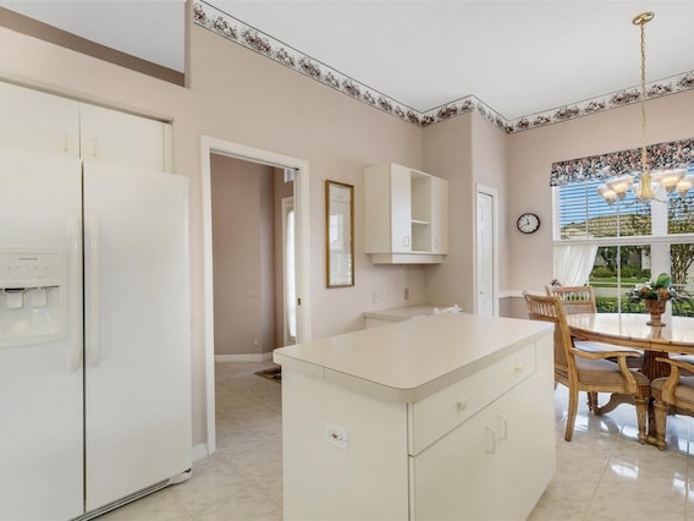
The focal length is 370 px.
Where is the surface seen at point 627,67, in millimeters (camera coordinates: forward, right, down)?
(3501, 2598, -1786)

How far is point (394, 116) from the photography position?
13.5ft

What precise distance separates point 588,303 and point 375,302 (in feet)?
6.77

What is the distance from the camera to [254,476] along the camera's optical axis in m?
2.25

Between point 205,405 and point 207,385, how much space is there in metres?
0.13

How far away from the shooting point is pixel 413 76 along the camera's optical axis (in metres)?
3.60

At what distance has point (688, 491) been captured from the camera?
209 cm

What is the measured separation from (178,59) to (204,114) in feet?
1.26

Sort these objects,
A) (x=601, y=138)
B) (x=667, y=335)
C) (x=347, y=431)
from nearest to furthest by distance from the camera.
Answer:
(x=347, y=431) → (x=667, y=335) → (x=601, y=138)

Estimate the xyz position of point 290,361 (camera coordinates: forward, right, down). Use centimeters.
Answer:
(140, -22, 38)

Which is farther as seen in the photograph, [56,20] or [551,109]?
[551,109]

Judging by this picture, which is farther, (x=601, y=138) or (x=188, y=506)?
(x=601, y=138)

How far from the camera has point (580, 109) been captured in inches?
167

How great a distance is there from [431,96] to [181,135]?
9.04 ft

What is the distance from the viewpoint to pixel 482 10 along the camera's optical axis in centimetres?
267

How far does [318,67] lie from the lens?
10.8 ft

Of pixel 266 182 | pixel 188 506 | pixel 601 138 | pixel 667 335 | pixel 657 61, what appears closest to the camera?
pixel 188 506

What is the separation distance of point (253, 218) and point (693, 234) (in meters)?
4.84

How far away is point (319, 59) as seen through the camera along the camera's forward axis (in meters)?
3.26

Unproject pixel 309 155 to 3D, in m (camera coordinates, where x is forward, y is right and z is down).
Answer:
(3.22, -0.33, -0.92)

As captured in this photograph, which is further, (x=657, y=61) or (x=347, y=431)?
(x=657, y=61)

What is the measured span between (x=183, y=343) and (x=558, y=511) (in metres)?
2.21

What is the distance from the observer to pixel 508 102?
4.19 meters
